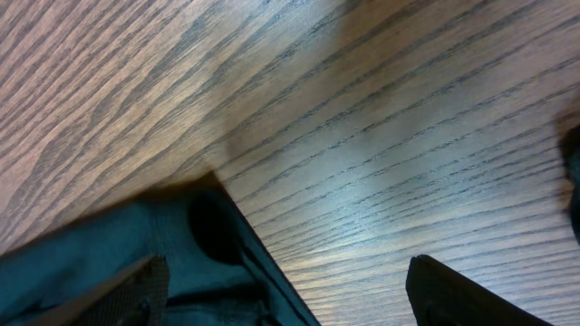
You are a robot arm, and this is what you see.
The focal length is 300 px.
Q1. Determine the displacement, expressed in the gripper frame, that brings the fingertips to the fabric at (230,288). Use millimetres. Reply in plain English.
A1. To get to the fabric at (230,288): 33 mm to the left, 67 mm down and 53 mm forward.

